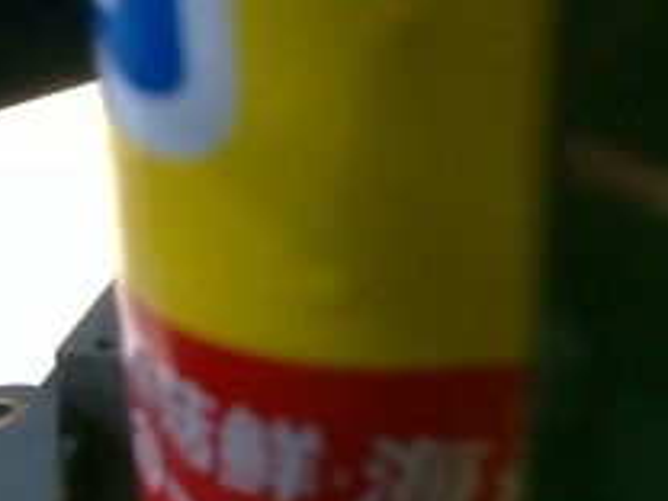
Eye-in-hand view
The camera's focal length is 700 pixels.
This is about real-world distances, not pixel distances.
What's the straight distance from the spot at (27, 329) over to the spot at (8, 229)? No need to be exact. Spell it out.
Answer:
four inches
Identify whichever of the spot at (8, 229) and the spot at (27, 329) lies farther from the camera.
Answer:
the spot at (8, 229)
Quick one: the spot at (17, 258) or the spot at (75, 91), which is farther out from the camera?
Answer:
the spot at (75, 91)
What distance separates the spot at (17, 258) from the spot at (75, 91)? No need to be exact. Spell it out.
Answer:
eleven inches
